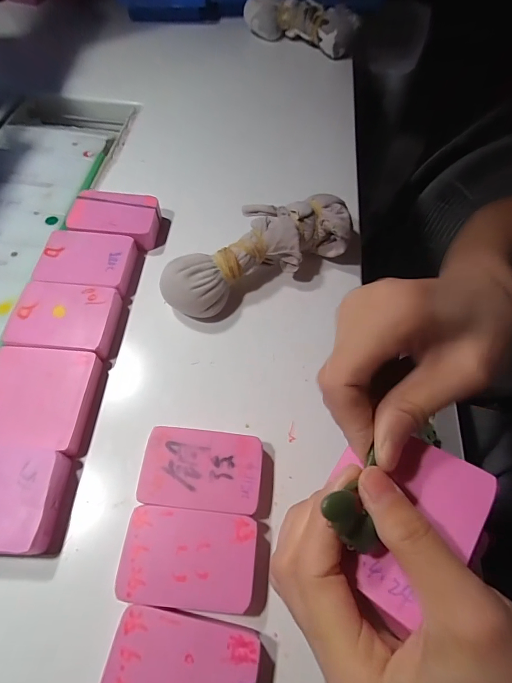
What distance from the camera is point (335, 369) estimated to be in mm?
145

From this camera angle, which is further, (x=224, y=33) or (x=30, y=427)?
(x=224, y=33)

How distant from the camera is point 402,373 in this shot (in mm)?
158

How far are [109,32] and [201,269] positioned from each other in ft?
1.696

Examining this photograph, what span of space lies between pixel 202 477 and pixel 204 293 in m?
0.126

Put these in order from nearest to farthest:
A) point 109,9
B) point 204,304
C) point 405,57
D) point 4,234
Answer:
point 204,304, point 4,234, point 109,9, point 405,57

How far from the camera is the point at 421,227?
79.3 centimetres

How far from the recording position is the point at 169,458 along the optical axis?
0.221m

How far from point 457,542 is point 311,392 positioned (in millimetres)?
134

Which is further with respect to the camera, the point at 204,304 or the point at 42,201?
the point at 42,201

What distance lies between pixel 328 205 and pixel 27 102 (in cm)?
39.5

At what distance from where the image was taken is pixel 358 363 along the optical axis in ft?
0.465

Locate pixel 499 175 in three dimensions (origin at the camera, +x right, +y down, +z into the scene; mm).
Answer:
(466, -318, 701)

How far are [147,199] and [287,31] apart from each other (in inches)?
14.80

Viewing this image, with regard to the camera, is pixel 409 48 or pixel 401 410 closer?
pixel 401 410

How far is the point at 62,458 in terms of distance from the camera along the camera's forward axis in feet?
0.728

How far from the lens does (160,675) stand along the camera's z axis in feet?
0.567

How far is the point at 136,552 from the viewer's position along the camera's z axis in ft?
0.646

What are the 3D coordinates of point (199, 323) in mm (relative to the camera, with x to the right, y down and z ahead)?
(-45, -14, 287)

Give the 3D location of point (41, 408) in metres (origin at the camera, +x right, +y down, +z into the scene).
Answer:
(-0.137, 0.043, 0.234)

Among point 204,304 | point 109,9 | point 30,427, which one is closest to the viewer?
point 30,427

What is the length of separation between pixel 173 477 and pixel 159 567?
0.045 meters

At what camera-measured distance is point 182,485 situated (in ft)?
0.704
